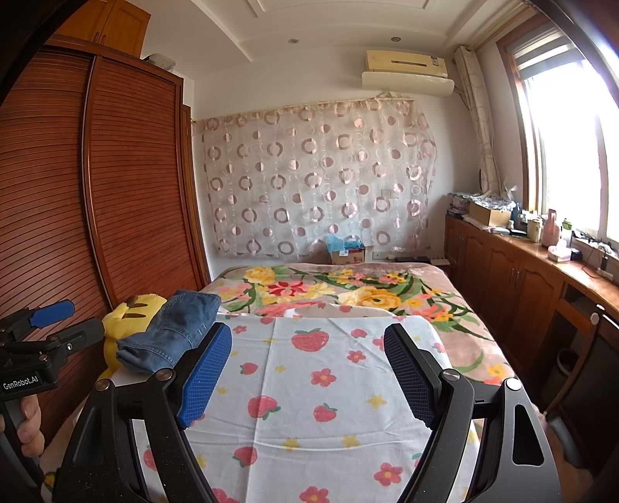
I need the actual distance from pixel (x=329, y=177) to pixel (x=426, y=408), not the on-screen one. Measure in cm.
222.1 cm
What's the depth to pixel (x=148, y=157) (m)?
0.990 m
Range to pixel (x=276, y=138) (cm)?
203.5 cm
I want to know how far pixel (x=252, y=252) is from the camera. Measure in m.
2.458 m
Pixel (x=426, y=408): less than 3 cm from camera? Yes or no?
no
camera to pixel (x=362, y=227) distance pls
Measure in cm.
223.0 cm
